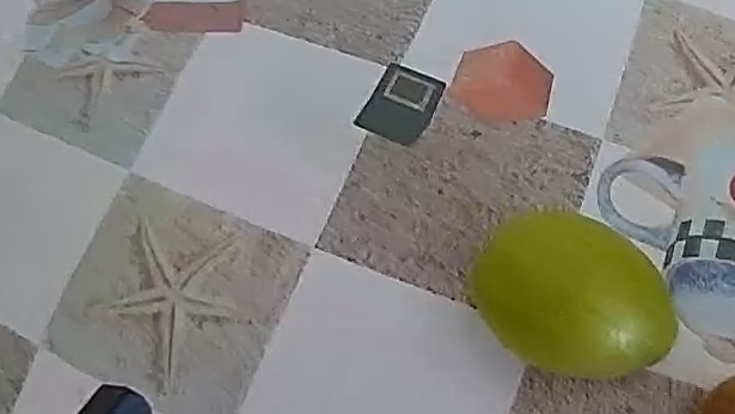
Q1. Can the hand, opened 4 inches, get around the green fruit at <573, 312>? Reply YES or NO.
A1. YES

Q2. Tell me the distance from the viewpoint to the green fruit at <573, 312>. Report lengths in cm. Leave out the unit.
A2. 16.5

